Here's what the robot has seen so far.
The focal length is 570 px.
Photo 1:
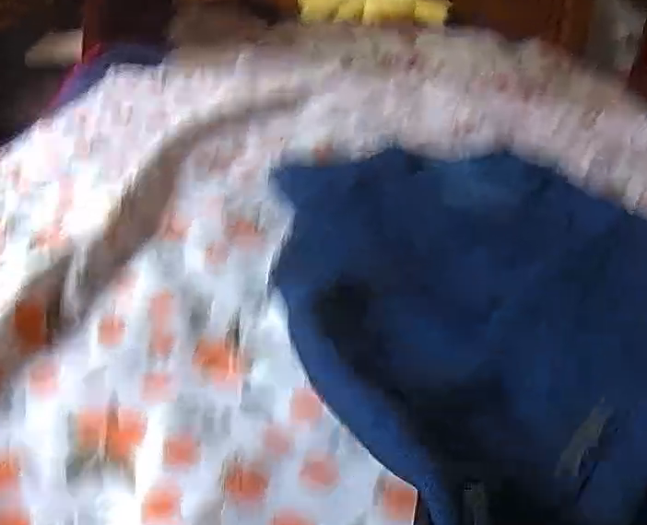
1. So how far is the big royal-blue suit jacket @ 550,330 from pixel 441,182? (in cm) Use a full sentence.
Taking depth into account, the big royal-blue suit jacket @ 550,330 and pixel 441,182 are 27.9 cm apart.
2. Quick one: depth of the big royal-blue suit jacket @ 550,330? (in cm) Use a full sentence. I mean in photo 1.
The big royal-blue suit jacket @ 550,330 appears at a camera distance of 34.5 cm.
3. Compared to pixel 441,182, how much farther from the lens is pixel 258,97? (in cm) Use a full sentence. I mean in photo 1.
Pixel 258,97 sits deeper in the scene than pixel 441,182, by 26.6 cm.
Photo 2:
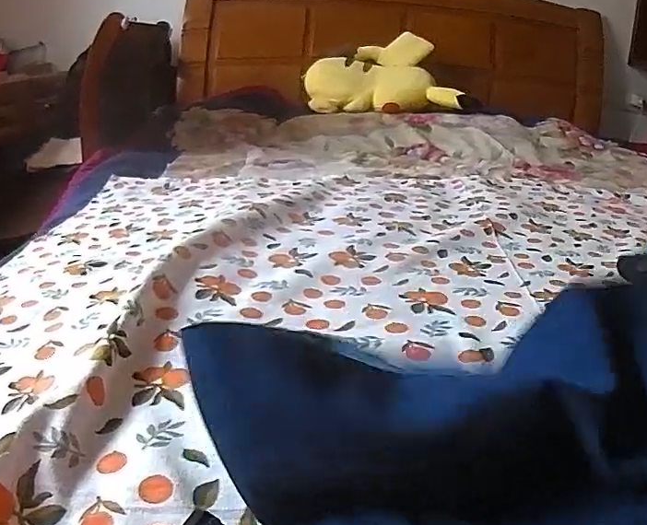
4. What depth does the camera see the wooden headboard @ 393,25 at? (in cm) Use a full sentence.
The z-distance from the camera to the wooden headboard @ 393,25 is 183.3 cm.
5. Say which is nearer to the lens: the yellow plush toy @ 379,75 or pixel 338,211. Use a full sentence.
Comparing how far the yellow plush toy @ 379,75 and pixel 338,211 are from the camera, the nearer is pixel 338,211.
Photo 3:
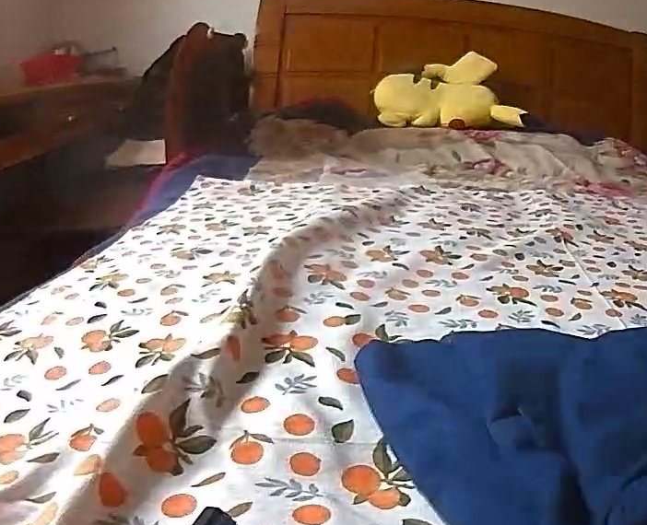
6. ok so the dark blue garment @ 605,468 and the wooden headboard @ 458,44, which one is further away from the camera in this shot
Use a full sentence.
Comparing how far the dark blue garment @ 605,468 and the wooden headboard @ 458,44 are from the camera, the farther is the wooden headboard.
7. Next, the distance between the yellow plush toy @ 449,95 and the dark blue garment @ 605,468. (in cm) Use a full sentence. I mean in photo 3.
A straight line from the yellow plush toy @ 449,95 to the dark blue garment @ 605,468 would be 167.7 cm long.
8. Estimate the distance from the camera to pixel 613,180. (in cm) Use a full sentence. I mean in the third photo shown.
From the lens, pixel 613,180 is about 146.5 cm away.
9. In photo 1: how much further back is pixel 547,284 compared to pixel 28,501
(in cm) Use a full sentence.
The extra depth of pixel 547,284 over pixel 28,501 is 17.1 cm.
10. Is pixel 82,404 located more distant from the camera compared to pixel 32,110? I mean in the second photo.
no
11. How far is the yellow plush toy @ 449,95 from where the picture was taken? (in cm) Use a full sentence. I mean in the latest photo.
In camera coordinates, the yellow plush toy @ 449,95 has a depth of 175.4 cm.
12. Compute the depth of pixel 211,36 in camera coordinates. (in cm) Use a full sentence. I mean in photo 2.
The depth of pixel 211,36 is 183.0 cm.
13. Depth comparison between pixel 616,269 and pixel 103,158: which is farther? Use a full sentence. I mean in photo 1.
Of the pair pixel 616,269 and pixel 103,158, the one farther out is pixel 103,158.
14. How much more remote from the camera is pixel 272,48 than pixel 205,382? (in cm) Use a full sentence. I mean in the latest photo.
The depth of pixel 272,48 minus the depth of pixel 205,382 comes out to 155.4 cm.
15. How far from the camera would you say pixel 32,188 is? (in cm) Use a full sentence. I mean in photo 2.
The distance from the camera to pixel 32,188 comes out to 131.5 cm.
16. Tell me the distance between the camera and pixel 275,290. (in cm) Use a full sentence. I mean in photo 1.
Looking through the camera, pixel 275,290 is about 40.9 cm away.
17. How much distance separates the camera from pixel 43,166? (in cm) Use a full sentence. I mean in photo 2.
The camera sees pixel 43,166 at a depth of 143.1 cm.
